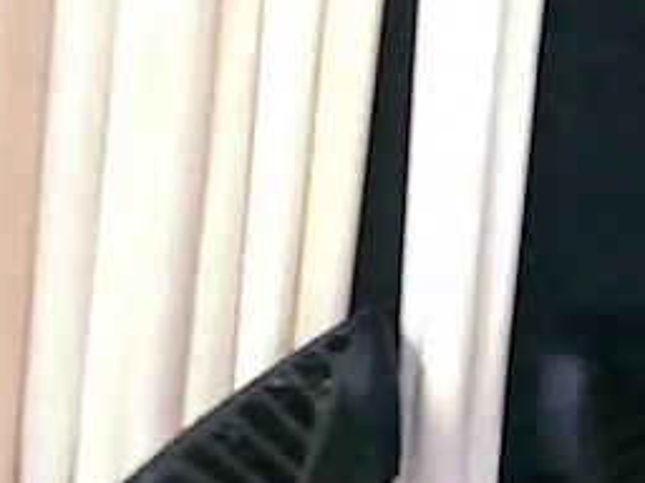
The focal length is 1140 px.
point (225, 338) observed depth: 13 cm
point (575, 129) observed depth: 11 cm
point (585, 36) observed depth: 11 cm
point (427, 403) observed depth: 12 cm
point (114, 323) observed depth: 12 cm
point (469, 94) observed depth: 11 cm
